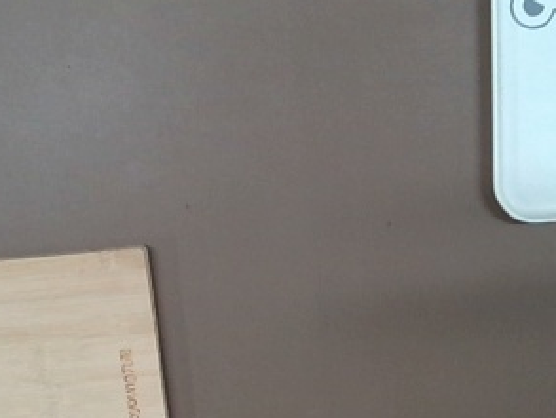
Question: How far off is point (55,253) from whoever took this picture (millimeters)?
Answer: Roughly 612 millimeters.

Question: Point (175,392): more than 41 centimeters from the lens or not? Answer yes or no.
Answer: Yes.

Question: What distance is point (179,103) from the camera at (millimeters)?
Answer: Roughly 602 millimeters.

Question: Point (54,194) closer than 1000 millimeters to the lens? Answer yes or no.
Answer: Yes.

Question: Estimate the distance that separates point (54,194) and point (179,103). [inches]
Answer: Roughly 5 inches.

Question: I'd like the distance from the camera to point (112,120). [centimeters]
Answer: Roughly 60 centimeters.

